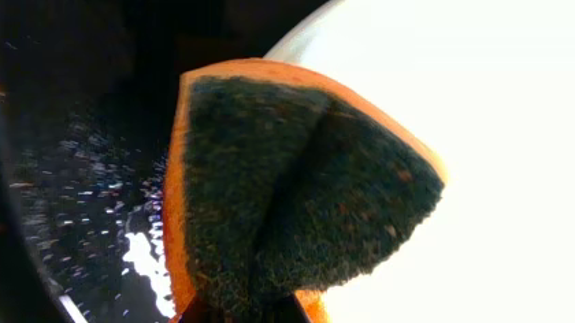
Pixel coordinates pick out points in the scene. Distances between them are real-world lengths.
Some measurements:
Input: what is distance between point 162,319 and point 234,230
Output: 8.0 centimeters
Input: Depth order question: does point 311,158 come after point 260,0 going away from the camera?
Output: no
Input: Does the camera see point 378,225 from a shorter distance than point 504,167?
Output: yes
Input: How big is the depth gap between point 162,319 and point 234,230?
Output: 6.2 centimeters.
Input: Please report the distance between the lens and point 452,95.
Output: The camera is 14.7 centimeters from point 452,95.
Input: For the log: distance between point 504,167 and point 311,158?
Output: Around 9.8 centimeters, point to point.
